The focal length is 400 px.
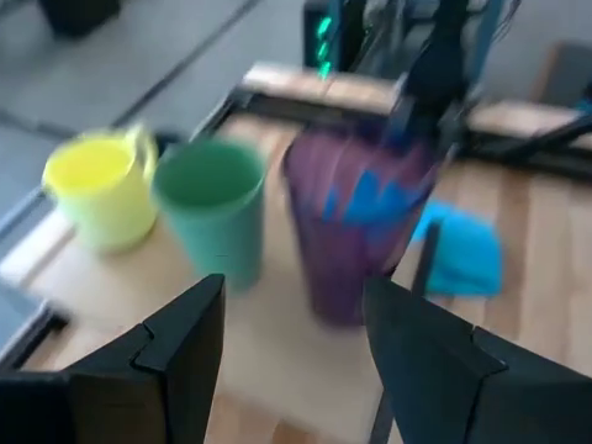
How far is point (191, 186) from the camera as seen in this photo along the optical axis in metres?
0.33

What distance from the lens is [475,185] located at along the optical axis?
644 mm

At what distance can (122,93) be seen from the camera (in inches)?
100.49

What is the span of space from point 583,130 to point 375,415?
1.773ft

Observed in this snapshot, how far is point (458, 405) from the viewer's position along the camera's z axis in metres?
0.07

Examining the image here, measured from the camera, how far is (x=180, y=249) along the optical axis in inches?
15.71

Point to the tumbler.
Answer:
[352,228]

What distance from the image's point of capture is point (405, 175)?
0.25 meters

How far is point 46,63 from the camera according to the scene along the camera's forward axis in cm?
285.8

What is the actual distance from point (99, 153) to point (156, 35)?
3184mm

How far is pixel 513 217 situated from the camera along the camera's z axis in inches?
23.64

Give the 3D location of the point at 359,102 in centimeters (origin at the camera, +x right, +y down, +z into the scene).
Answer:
(12.3, -23.4, 80.0)

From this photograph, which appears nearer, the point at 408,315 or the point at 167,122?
the point at 408,315

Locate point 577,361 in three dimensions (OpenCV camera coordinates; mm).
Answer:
(311, 156, 463)

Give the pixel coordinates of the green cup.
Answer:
(216, 210)

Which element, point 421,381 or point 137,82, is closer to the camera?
point 421,381

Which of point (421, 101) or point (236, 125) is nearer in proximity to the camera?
point (421, 101)

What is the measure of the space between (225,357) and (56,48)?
3.58 metres

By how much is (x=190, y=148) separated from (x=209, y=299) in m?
0.25
